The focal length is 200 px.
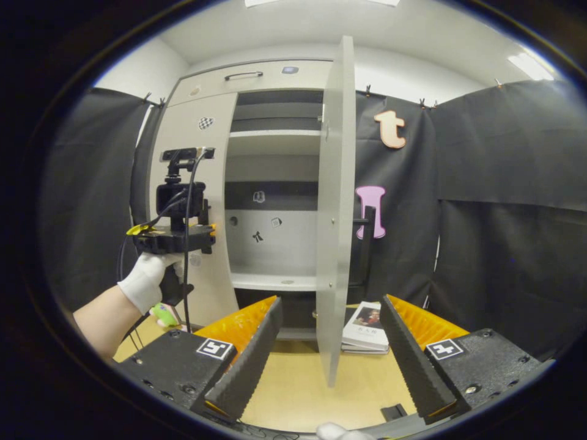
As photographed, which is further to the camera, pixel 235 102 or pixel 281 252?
pixel 281 252

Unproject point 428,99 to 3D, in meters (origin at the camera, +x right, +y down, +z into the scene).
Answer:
(0.902, -1.014, 0.895)

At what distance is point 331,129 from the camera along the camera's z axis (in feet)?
0.918

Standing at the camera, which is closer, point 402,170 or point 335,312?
point 335,312

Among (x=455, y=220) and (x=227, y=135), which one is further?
(x=455, y=220)

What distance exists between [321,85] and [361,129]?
64.5 cm

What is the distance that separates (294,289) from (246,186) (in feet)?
1.763

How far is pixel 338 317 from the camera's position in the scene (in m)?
0.230

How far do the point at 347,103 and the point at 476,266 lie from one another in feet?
3.519

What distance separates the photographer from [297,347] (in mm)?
658

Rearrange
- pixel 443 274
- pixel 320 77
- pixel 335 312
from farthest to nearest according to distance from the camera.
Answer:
pixel 443 274 > pixel 320 77 > pixel 335 312

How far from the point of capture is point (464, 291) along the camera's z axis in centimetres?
69.6

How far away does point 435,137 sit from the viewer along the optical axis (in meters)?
0.903

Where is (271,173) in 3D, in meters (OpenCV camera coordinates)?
(-0.101, -0.227, 0.822)

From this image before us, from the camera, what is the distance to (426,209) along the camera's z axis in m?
0.960

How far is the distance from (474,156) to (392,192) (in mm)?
551

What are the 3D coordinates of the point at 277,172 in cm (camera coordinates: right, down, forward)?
(-7.5, -23.3, 82.1)

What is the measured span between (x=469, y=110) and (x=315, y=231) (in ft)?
3.880

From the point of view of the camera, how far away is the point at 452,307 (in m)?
0.761

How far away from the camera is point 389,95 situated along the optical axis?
91.5 cm

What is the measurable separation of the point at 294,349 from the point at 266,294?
296 millimetres

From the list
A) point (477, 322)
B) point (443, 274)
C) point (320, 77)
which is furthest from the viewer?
point (443, 274)

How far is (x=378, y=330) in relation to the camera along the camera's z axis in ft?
1.786
